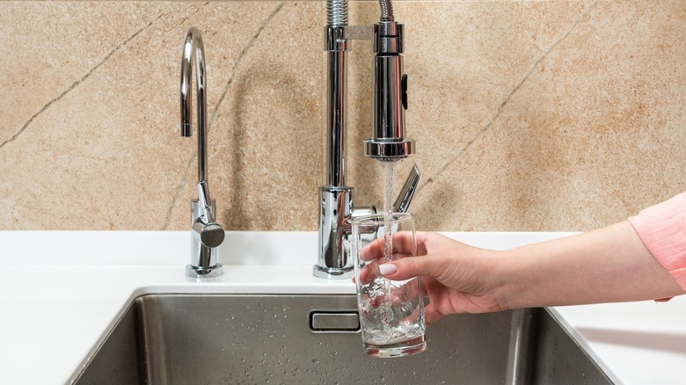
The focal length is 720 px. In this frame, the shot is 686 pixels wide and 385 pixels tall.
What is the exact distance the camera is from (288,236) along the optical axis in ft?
3.52

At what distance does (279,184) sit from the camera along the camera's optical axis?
3.48ft

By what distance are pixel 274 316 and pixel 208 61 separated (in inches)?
14.6

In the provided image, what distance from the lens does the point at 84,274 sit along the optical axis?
3.34 ft

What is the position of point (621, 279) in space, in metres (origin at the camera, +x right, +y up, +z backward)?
(0.29, -0.09, -0.74)

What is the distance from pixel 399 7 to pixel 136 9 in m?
0.37

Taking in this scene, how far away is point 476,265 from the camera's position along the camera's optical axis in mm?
792

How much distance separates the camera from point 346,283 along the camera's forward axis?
3.19 ft

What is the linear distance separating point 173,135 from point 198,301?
0.81 feet

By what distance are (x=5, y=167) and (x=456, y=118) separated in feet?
2.16

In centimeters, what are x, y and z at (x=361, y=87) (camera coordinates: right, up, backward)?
(3, 15, -104)

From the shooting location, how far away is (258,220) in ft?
3.51

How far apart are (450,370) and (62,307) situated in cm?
50

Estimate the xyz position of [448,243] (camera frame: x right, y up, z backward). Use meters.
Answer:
(0.12, -0.06, -0.81)

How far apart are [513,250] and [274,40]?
0.46m

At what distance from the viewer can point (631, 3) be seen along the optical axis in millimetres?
1027

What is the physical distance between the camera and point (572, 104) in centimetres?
105

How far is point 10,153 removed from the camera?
3.40ft
